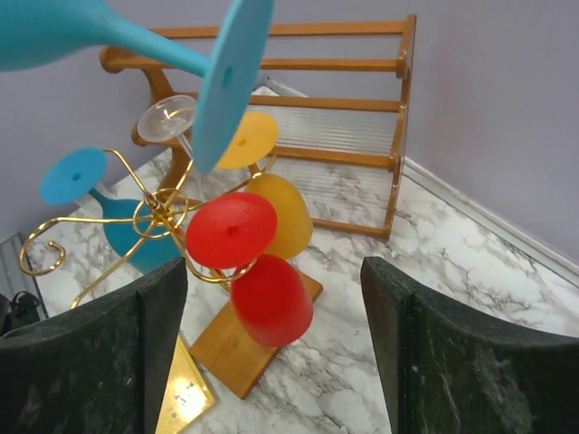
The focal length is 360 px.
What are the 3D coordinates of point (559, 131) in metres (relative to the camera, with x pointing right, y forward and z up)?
(0.341, 0.447, 0.111)

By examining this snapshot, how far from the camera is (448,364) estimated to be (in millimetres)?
72

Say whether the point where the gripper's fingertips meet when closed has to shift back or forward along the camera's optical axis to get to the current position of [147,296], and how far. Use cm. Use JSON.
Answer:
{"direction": "back", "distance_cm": 4.4}

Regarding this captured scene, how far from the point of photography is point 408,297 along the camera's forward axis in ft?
0.320

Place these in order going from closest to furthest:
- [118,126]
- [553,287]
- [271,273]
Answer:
[271,273], [553,287], [118,126]

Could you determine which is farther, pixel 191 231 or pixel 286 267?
pixel 286 267

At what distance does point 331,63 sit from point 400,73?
89 mm

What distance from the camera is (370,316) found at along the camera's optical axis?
136 millimetres

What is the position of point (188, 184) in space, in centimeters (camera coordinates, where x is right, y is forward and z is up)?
(-23.3, 81.0, 7.7)

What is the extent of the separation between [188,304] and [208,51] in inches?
17.47

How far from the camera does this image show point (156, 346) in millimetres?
112

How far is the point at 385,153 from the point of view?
70.3cm

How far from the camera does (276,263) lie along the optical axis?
34.4 cm

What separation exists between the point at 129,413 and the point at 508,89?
0.547m

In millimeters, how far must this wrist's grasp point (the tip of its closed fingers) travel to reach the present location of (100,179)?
280

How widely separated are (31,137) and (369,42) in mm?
698

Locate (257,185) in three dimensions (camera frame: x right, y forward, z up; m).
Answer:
(-0.036, 0.376, 0.035)

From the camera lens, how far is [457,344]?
0.224 ft

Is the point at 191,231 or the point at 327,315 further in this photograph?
the point at 327,315

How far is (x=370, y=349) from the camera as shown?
0.536 m

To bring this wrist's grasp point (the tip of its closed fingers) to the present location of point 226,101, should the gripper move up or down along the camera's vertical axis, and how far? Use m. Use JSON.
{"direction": "up", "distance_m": 0.066}

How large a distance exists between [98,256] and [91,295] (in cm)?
8.8

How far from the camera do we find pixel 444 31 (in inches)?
19.17

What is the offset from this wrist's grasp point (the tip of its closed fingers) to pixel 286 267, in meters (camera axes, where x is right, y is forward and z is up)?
(0.002, 0.201, -0.029)

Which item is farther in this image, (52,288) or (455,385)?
(52,288)

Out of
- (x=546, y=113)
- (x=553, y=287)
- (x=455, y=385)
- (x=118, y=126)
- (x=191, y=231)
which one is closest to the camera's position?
(x=455, y=385)

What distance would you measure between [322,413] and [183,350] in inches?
9.53
